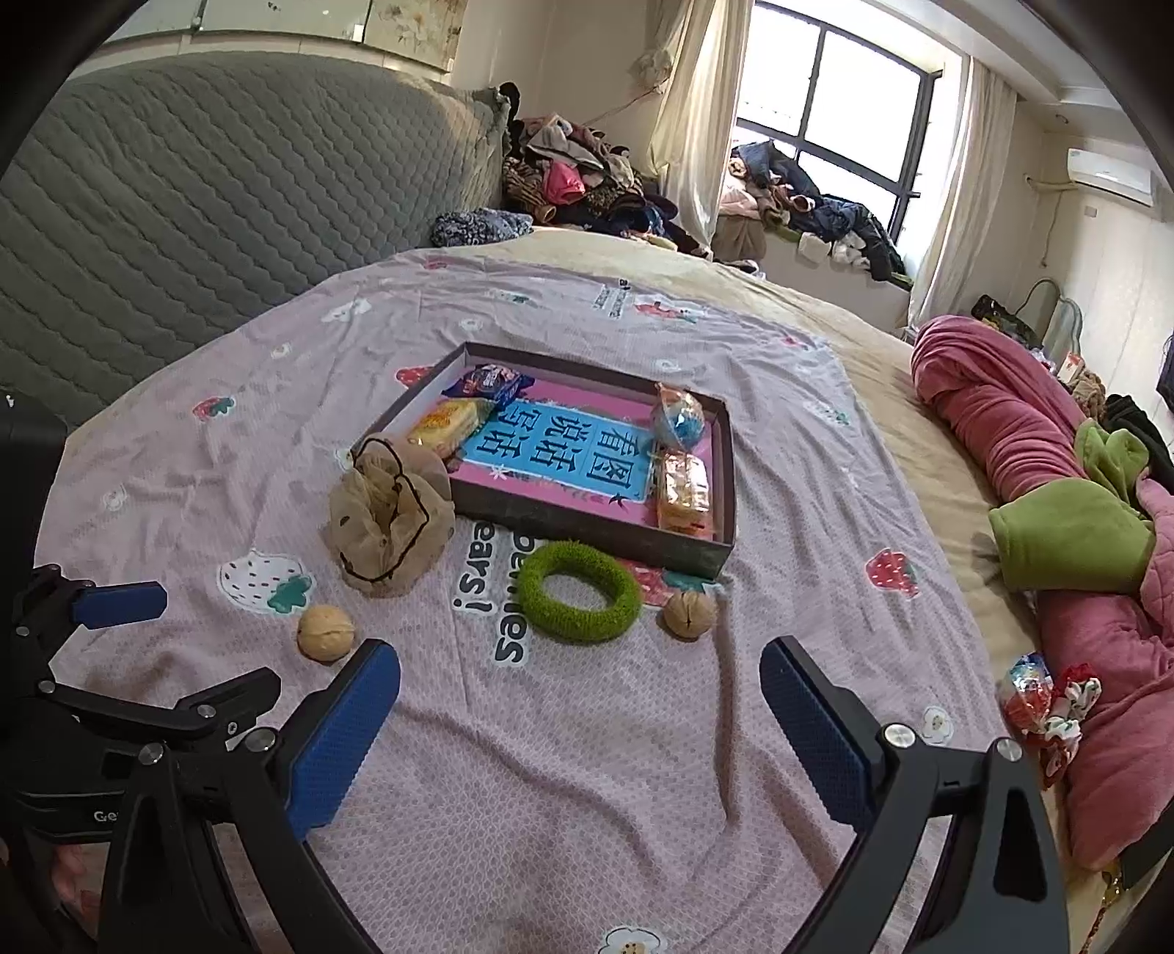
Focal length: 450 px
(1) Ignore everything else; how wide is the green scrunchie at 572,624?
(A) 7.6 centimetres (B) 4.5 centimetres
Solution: (A) 7.6 centimetres
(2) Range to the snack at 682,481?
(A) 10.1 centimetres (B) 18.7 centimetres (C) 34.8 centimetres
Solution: (C) 34.8 centimetres
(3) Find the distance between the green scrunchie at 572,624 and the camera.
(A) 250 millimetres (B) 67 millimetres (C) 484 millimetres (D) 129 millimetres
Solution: (A) 250 millimetres
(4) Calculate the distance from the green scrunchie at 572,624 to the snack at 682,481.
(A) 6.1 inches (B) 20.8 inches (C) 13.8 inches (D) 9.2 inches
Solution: (A) 6.1 inches
